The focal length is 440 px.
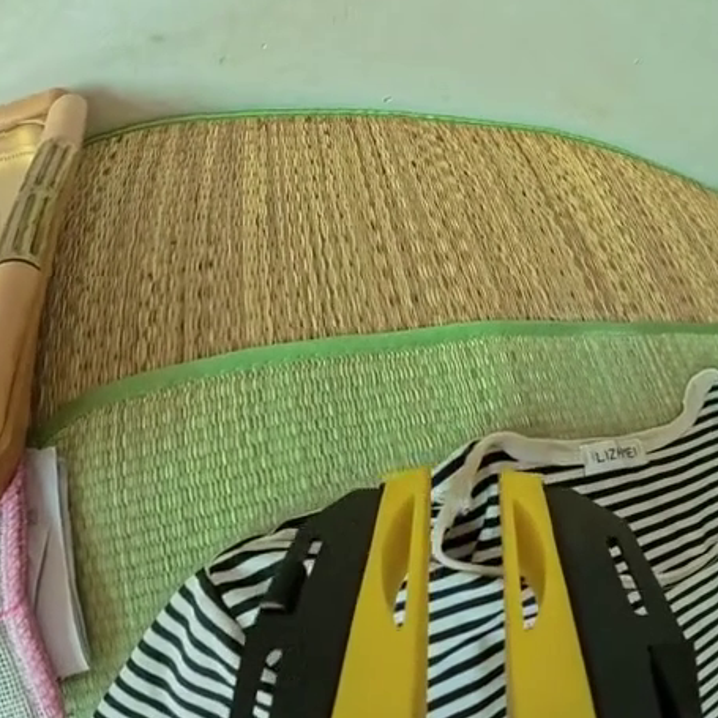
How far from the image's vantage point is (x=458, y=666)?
0.17m

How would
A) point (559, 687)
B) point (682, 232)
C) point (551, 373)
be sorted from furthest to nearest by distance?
point (682, 232) → point (551, 373) → point (559, 687)

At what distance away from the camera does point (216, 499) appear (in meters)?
0.22

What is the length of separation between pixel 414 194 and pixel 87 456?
302 mm

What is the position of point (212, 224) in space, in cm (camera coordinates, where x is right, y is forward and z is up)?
(-10.8, 32.4, 10.1)

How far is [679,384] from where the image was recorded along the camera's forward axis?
1.007ft

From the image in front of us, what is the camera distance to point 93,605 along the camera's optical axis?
182 millimetres

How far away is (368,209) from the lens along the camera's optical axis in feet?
1.15

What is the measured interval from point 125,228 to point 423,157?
0.26 m

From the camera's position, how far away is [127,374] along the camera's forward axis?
254 millimetres

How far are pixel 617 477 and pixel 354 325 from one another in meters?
0.20

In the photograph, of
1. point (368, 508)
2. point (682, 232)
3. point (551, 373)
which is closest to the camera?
point (368, 508)

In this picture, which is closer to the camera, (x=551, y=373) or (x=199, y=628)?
(x=199, y=628)

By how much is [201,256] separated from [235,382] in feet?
0.35

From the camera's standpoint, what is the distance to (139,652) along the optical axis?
16.8 centimetres

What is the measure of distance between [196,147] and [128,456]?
279mm

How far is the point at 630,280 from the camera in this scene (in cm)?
36.5

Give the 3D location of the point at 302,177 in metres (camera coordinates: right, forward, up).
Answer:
(-0.051, 0.364, 0.150)

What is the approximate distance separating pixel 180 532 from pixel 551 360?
0.26 metres

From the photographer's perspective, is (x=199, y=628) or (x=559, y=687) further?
(x=199, y=628)

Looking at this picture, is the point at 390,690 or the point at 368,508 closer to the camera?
the point at 390,690

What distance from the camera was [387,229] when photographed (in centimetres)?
34.1

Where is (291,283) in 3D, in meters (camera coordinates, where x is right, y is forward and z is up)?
(-0.045, 0.301, 0.051)
